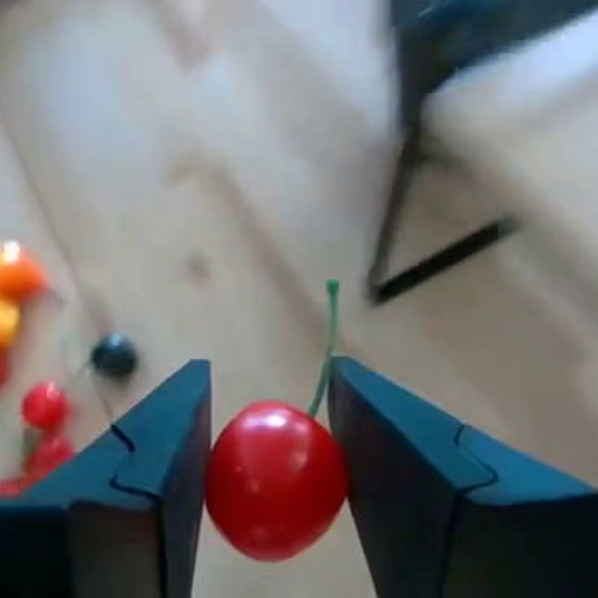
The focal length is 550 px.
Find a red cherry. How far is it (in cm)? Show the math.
Location: (45, 397)
Edges: (35, 426), (56, 385)
Apparent span = √((56 - 35)² + (426 - 385)²) = 46 px
Actual span ≈ 2.3 cm
Distance = focal length × actual span / apparent span = 550 × 2.3 / 46 = 27.5 cm
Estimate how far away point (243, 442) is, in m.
0.090
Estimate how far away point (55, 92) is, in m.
0.414
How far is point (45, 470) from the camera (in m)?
0.273
